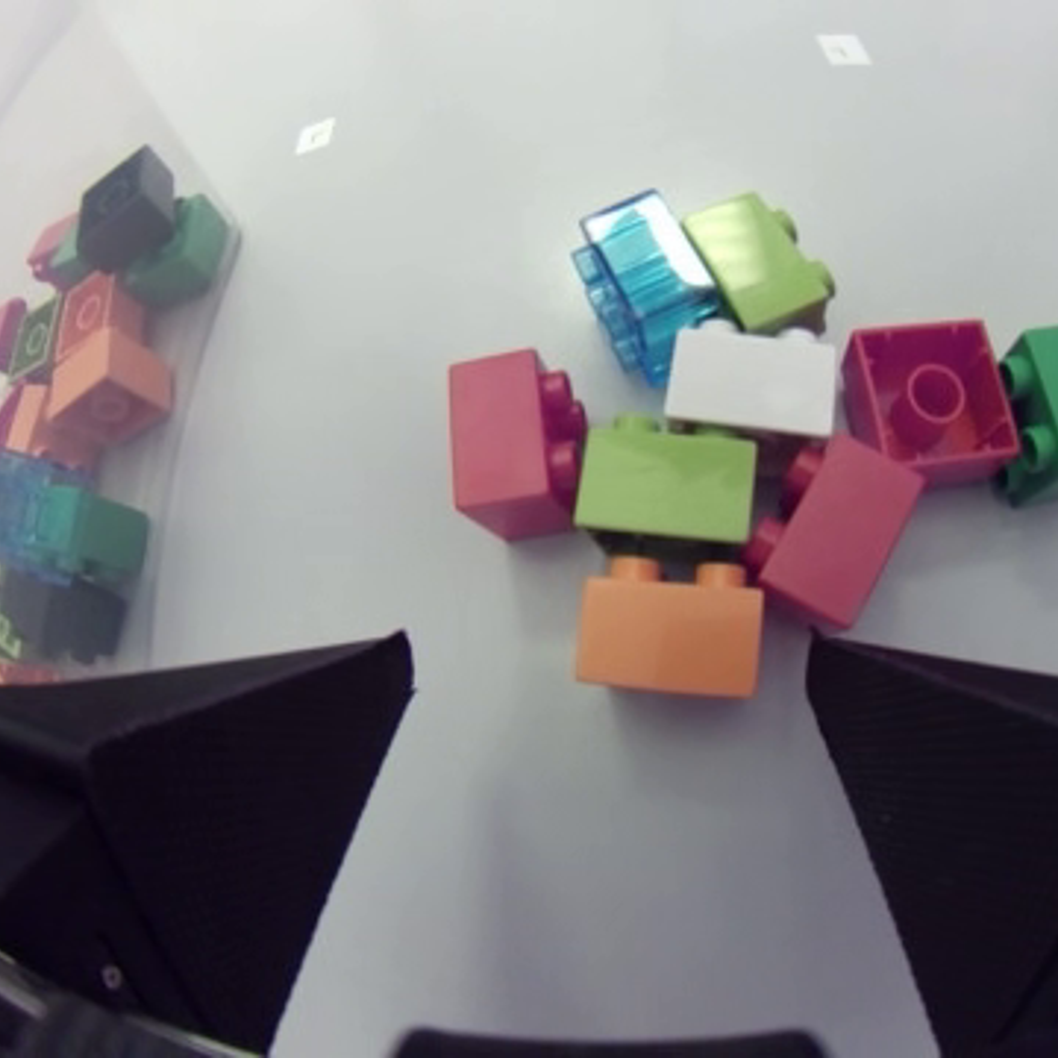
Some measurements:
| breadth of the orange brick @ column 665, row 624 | 0.019 meters. |
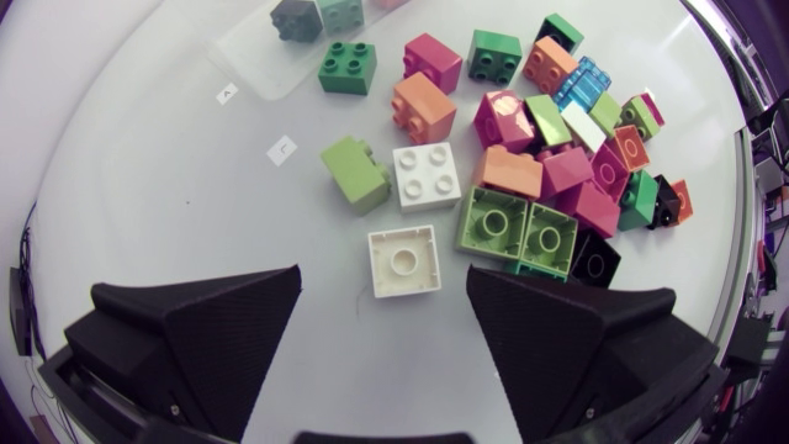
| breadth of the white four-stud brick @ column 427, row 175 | 0.032 meters. |
